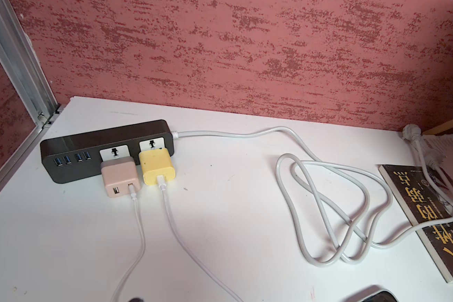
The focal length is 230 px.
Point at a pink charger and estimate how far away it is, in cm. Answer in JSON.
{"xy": [118, 178], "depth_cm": 30.4}
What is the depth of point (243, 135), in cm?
44.4
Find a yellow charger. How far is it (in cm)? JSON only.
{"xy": [157, 167], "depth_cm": 32.7}
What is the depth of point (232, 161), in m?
0.399
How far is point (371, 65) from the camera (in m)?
0.448
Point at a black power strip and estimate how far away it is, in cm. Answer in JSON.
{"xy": [105, 149], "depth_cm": 31.3}
